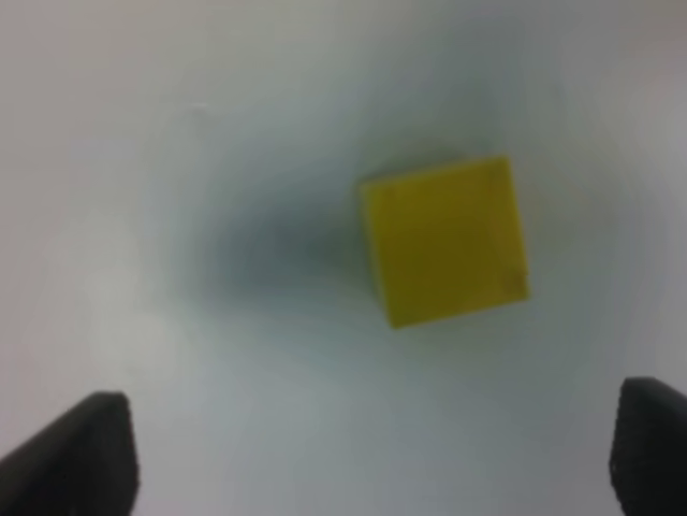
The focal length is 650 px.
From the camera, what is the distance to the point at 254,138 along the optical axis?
212mm

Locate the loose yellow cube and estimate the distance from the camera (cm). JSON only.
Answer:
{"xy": [442, 240], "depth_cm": 18.1}

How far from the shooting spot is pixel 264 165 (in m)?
0.21

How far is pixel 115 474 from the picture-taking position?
0.11m

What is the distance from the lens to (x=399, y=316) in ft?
0.61

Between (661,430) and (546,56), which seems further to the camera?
(546,56)

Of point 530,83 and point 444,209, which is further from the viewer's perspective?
point 530,83

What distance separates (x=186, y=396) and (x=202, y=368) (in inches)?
0.42

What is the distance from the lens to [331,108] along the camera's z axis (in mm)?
213

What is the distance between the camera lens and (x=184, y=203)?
0.694ft

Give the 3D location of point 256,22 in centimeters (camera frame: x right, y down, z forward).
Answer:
(-2.9, -7.5, 20.9)

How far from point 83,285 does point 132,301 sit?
0.02 metres

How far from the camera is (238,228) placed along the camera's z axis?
0.701 feet

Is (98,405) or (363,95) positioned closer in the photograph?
(98,405)

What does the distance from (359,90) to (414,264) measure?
66mm

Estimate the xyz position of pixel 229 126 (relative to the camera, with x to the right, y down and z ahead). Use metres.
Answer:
(-0.038, -0.043, 0.211)

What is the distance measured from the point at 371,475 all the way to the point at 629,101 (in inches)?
5.99

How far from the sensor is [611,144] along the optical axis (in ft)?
0.72
